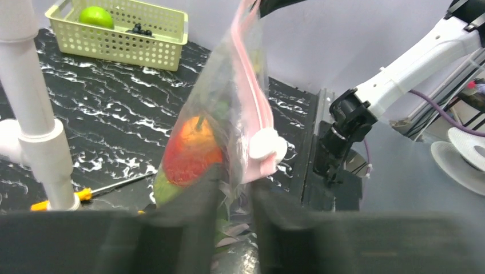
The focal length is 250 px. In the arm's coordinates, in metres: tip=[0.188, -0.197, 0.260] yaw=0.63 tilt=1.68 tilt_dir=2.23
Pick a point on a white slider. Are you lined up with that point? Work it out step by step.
White slider: at (267, 146)
Where the gripper would land if it went straight down: (234, 168)
Error right in the picture: about 0.001 m
Error up in the picture: about -0.024 m (measured parallel to the ground, though from here the point appears above the landing spot)
Picture right, in the arm's axes = (cos(yaw), sin(yaw)) = (cos(0.63), sin(0.63)) = (0.808, 0.589)
Picture up, in the arm's axes = (-sin(yaw), cos(yaw)) = (-0.589, 0.808)
Move = error right * picture right + error up * picture up = 0.001 * (0.808, 0.589) + (-0.024) * (-0.589, 0.808) = (0.015, -0.019) m
Goal = tip + move = (0.188, -0.197) + (0.015, -0.019) = (0.203, -0.216) m
Length of the move = sqrt(0.015^2 + (-0.019)^2) = 0.024 m
Lined up (within 0.02 m)? 0.024 >= 0.02, so no
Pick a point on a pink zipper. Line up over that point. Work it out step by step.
Pink zipper: at (251, 74)
Where the gripper would land if it went straight down: (234, 168)
Error right in the picture: about -0.006 m (measured parallel to the ground, though from here the point appears right of the landing spot)
Error up in the picture: about 0.026 m
Picture right, in the arm's axes = (cos(yaw), sin(yaw)) = (cos(0.63), sin(0.63)) = (0.808, 0.589)
Picture up, in the arm's axes = (-sin(yaw), cos(yaw)) = (-0.589, 0.808)
Move = error right * picture right + error up * picture up = -0.006 * (0.808, 0.589) + 0.026 * (-0.589, 0.808) = (-0.020, 0.017) m
Goal = tip + move = (0.188, -0.197) + (-0.020, 0.017) = (0.168, -0.180) m
Length of the move = sqrt((-0.020)^2 + 0.017^2) = 0.026 m
Lined up already (within 0.02 m)? 0.026 >= 0.02, so no
